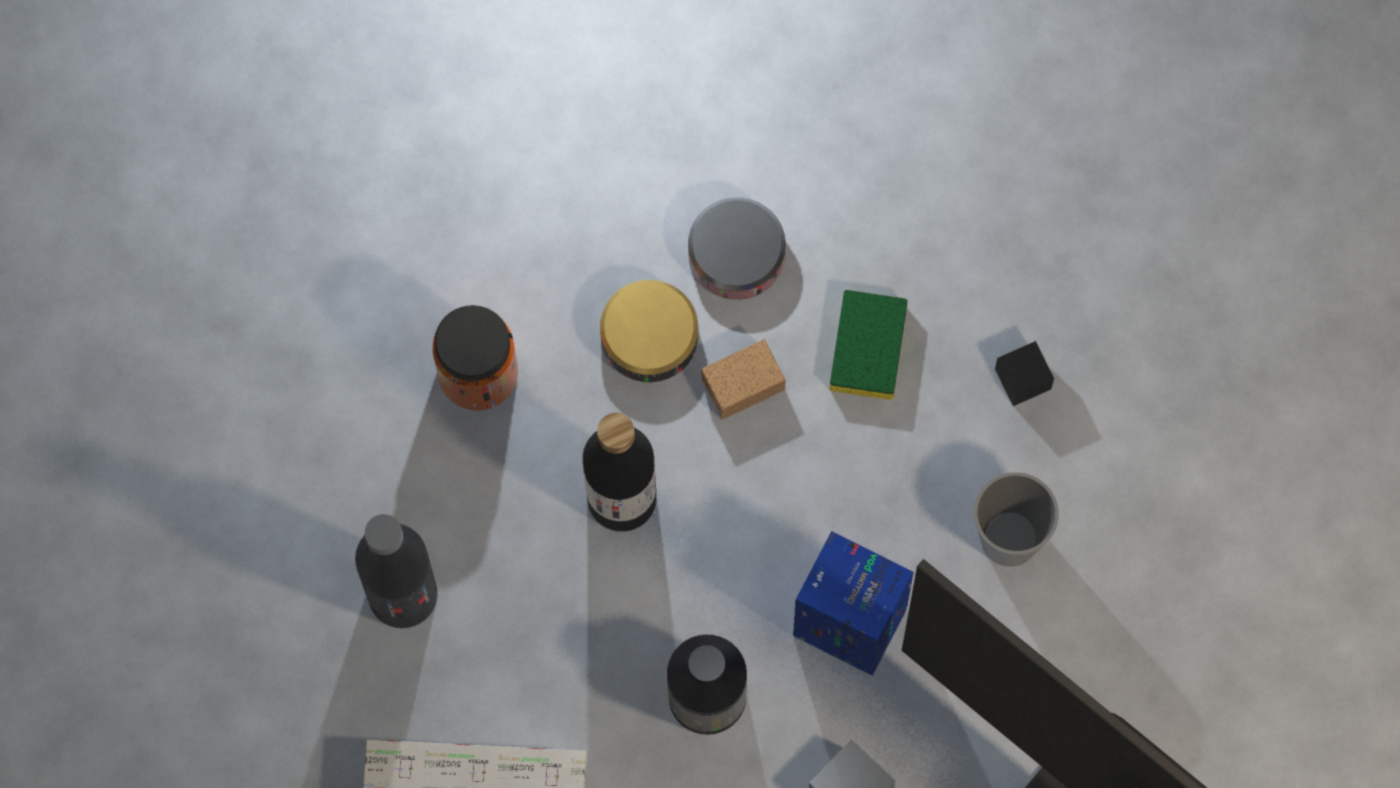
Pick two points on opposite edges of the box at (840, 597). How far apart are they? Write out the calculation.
Actual size ≈ 8.6 cm
Edges: (806, 580), (897, 626)
Size in the image = √((897 - 806)² + (626 - 580)²) = 102 px
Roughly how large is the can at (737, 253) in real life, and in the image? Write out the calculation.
Actual size ≈ 9.0 cm
Edges: (737, 197), (737, 299)
Size in the image = 299 - 197 = 102 px
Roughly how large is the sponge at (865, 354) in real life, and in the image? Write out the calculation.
Actual size ≈ 9.0 cm
Edges: (860, 395), (875, 294)
Size in the image = √((875 - 860)² + (395 - 294)²) = 102 px
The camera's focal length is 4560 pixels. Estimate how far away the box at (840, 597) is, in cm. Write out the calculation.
Depth = focal length · actual size / size in the image = 4560 · 8.6 / 102 = 384.5 cm
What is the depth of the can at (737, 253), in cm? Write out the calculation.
Depth = focal length · actual size / size in the image = 4560 · 9.0 / 102 = 402.4 cm
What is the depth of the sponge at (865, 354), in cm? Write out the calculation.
Depth = focal length · actual size / size in the image = 4560 · 9.0 / 102 = 402.4 cm
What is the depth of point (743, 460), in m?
3.930
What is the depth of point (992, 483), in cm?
382.9
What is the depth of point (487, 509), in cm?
392.0
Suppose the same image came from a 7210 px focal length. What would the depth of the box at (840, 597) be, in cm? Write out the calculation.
Depth = focal length · actual size / size in the image = 7210 · 8.6 / 102 = 607.9 cm
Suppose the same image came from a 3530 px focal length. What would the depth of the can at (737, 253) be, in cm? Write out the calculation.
Depth = focal length · actual size / size in the image = 3530 · 9.0 / 102 = 311.5 cm
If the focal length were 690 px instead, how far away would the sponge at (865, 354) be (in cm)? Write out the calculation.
Depth = focal length · actual size / size in the image = 690 · 9.0 / 102 = 60.9 cm
